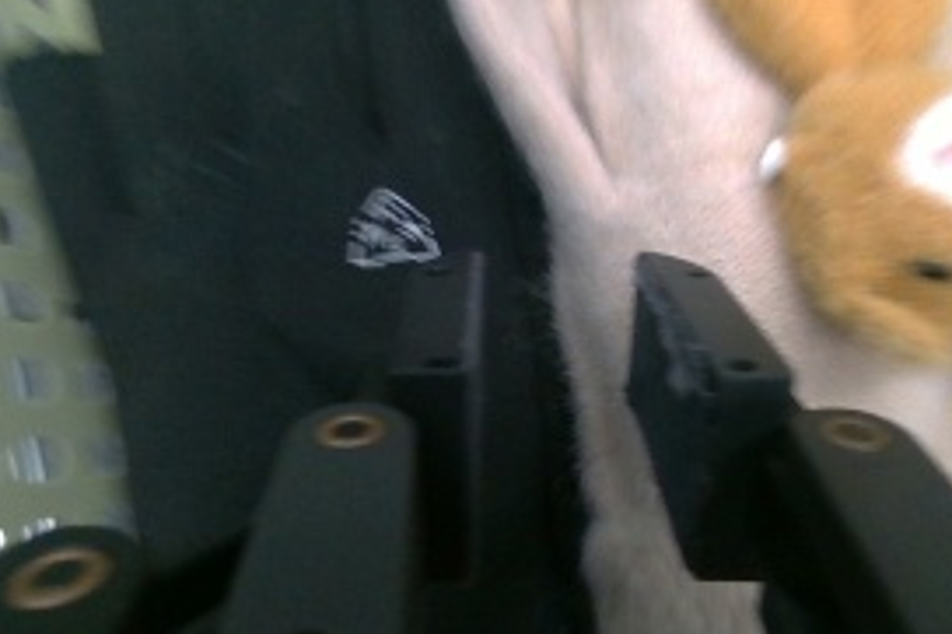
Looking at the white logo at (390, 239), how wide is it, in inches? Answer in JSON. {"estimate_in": 0.6}
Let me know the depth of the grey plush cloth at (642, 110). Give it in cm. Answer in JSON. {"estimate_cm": 13.5}
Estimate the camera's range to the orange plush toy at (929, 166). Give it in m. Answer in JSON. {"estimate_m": 0.126}
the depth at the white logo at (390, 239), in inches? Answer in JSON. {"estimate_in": 5.3}
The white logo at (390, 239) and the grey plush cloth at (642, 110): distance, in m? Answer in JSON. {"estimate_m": 0.050}
